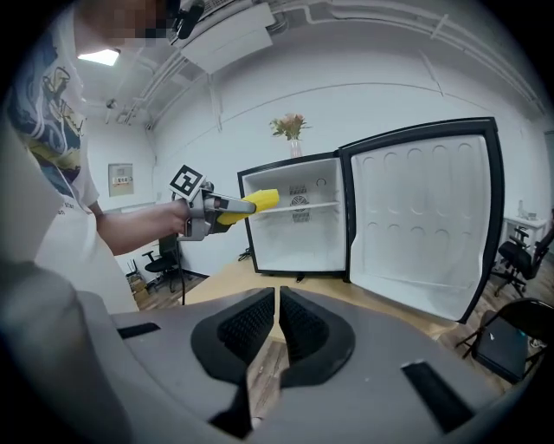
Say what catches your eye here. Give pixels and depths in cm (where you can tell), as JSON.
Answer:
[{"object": "white wire shelf", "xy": [312, 205]}, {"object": "corn", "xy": [257, 202], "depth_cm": 29.9}]

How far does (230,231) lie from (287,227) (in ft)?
3.206

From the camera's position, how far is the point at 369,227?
33.7 centimetres

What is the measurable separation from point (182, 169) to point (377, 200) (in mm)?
475

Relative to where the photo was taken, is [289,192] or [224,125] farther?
[224,125]

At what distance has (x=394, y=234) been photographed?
277 millimetres

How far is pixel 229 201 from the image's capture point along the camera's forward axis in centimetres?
26.4

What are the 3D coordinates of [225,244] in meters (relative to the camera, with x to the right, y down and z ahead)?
(-0.655, 0.283, 1.550)

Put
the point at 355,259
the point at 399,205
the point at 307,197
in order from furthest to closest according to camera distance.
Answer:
the point at 307,197, the point at 355,259, the point at 399,205

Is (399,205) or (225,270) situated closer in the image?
(399,205)

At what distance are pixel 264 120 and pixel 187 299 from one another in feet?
4.983

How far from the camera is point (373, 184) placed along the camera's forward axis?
0.301 metres

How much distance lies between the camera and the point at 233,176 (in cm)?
132.5

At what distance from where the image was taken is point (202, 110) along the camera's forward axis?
129.8 cm

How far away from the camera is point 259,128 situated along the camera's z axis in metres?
1.147

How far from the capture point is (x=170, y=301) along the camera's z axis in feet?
4.325

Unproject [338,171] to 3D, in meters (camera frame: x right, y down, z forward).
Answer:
(0.209, -0.178, 0.417)

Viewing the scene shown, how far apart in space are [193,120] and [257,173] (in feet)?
6.161
